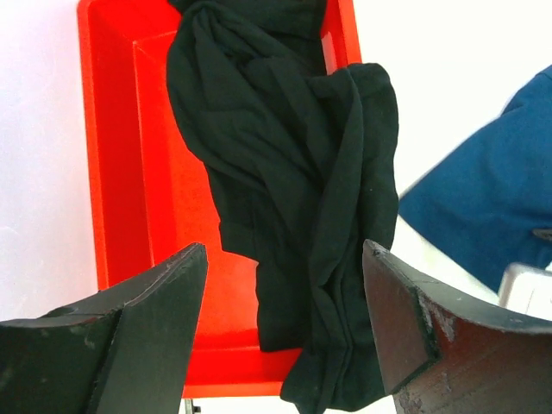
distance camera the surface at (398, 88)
14.7 in.
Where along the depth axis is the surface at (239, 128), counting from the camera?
13.5 in.
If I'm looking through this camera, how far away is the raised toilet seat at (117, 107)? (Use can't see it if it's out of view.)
can't see it
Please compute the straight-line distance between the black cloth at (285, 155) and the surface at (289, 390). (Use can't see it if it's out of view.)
8.4 in.
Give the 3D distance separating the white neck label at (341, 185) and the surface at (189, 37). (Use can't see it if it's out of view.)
can't see it
